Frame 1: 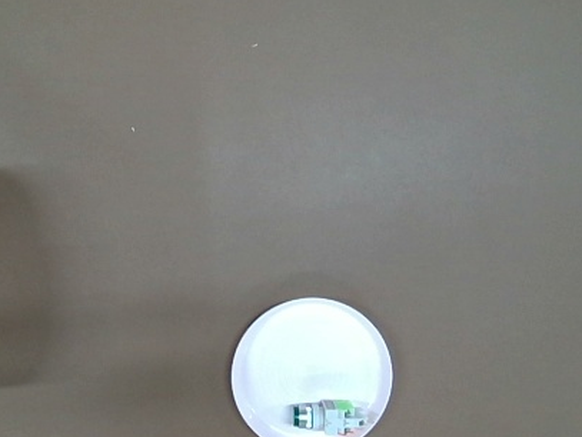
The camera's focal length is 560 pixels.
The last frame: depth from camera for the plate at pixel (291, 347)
633 mm

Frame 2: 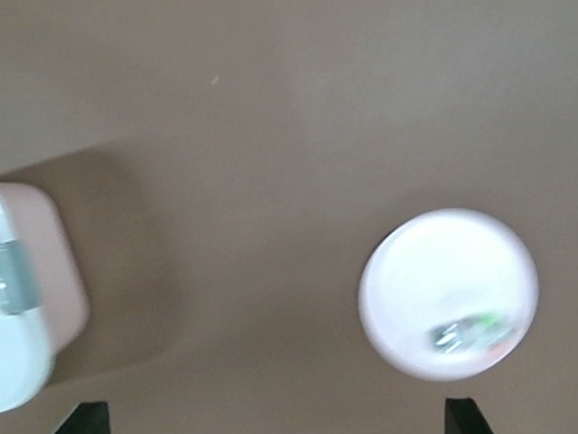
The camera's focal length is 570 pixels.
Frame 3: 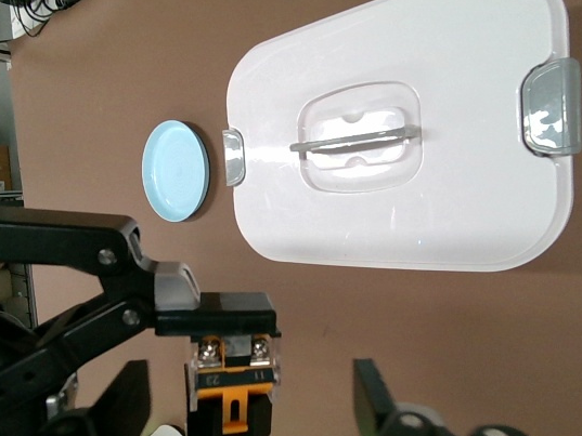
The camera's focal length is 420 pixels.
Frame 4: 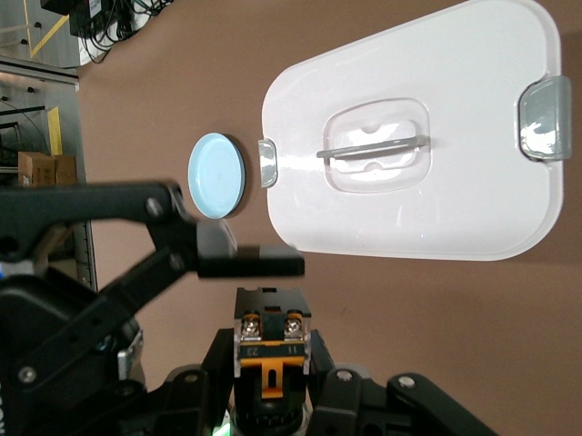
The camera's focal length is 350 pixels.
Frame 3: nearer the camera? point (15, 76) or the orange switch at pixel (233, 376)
the orange switch at pixel (233, 376)

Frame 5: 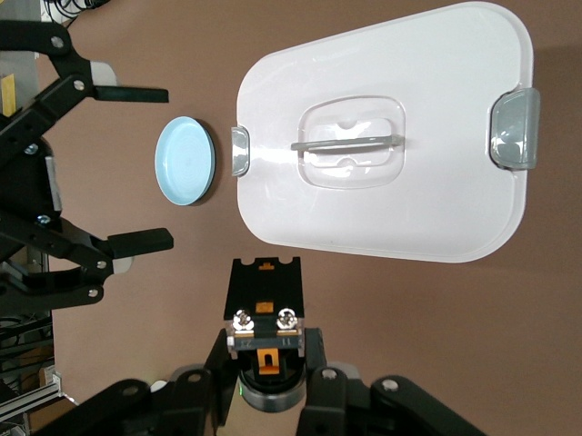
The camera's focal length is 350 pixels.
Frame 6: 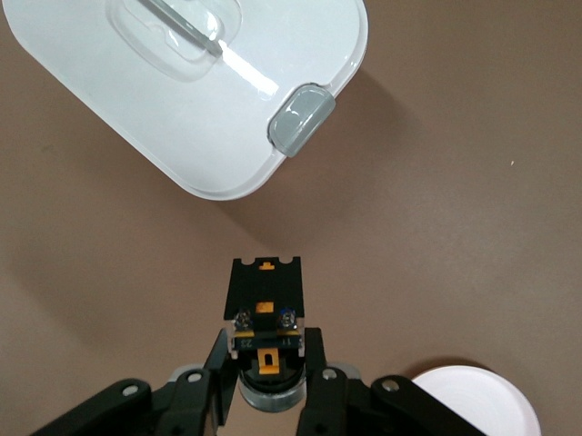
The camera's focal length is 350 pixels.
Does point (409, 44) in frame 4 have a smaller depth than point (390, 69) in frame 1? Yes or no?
yes

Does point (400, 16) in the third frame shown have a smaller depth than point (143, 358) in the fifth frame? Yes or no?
yes

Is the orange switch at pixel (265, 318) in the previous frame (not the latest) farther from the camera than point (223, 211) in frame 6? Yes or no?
no

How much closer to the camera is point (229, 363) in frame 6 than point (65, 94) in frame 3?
862 mm

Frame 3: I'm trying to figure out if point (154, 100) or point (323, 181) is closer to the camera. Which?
point (323, 181)

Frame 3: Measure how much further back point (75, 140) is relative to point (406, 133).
640 mm

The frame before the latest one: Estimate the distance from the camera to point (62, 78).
235 mm

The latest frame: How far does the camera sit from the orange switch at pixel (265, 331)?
122 mm

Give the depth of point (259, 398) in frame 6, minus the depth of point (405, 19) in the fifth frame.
-198 mm

